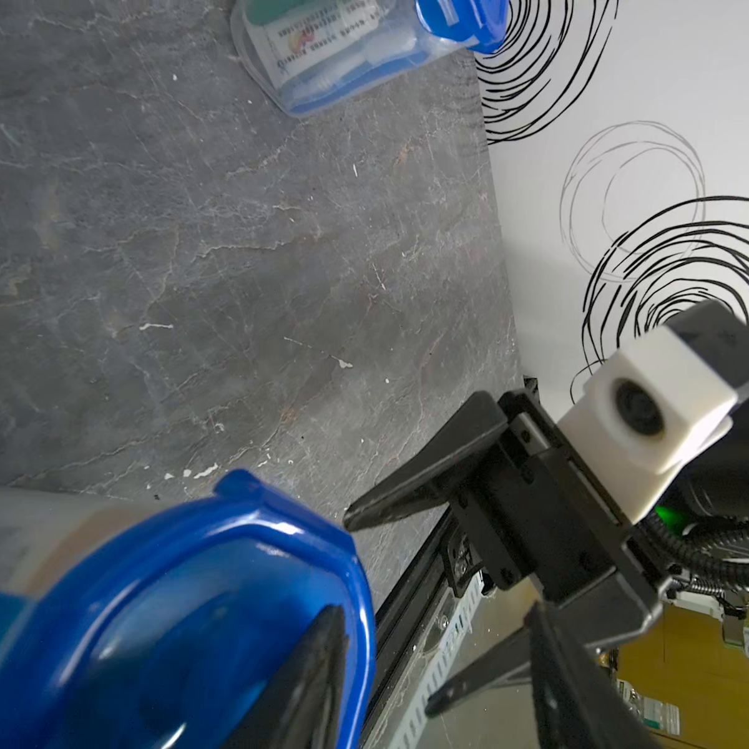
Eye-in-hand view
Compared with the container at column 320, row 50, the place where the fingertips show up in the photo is lower.
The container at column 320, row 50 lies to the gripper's left.
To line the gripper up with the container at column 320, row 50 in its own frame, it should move 0.064 m left and 0.136 m up.
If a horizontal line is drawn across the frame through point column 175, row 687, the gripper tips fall above it.
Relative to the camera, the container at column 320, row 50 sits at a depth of 0.235 m.
